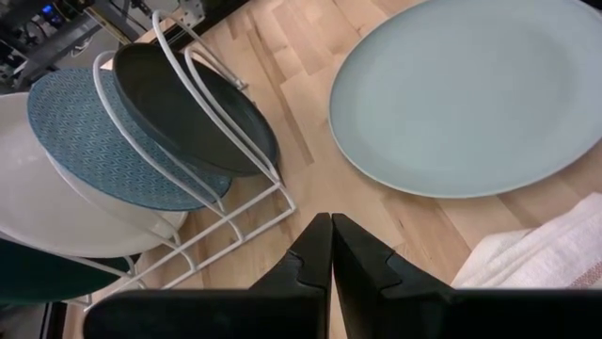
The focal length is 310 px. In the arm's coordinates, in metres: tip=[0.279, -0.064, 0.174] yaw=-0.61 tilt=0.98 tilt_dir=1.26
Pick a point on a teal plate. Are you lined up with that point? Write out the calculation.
Teal plate: at (89, 141)
Going straight down, the gripper lands at: (407, 305)
Gap right in the picture ≈ -0.247 m
Gap up in the picture ≈ 0.137 m
Picture right, in the arm's axes = (cos(yaw), sin(yaw)) = (cos(-0.61), sin(-0.61)) = (0.820, -0.573)
Picture up, in the arm's axes = (-sin(yaw), cos(yaw)) = (0.573, 0.820)
Move = gap right × picture right + gap up × picture up = -0.247 × (0.820, -0.573) + 0.137 × (0.573, 0.820) = (-0.124, 0.254) m
Target = tip + move = (0.279, -0.064) + (-0.124, 0.254) = (0.155, 0.190) m
Length of the move = √((-0.124)² + 0.254²) = 0.283 m
Lined up (within 0.02 m)? 0.283 ≥ 0.02, so no
